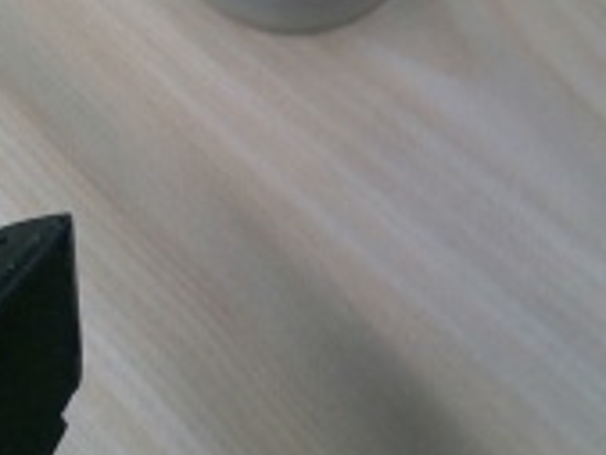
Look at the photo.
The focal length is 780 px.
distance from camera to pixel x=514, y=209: 16.7cm.
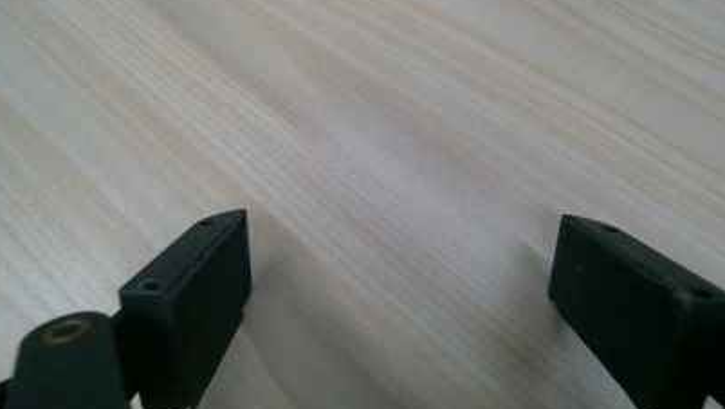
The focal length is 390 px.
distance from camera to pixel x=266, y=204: 11.0cm.
